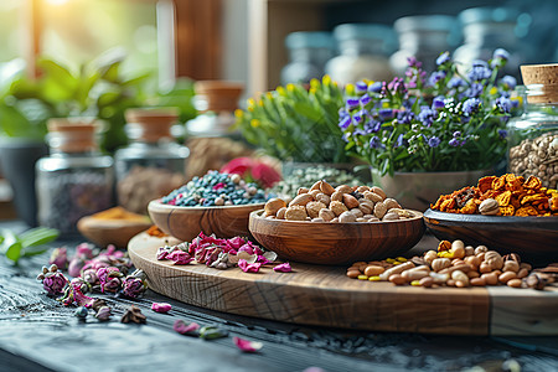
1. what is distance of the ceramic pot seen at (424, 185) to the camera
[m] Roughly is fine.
About 0.97 metres.
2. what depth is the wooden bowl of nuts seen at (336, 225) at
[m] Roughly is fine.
About 0.84 metres.
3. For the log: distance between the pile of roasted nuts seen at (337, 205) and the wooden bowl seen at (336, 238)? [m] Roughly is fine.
About 0.04 metres.
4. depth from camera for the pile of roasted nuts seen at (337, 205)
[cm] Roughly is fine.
About 86 centimetres.
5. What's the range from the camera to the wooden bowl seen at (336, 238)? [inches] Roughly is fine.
About 33 inches.
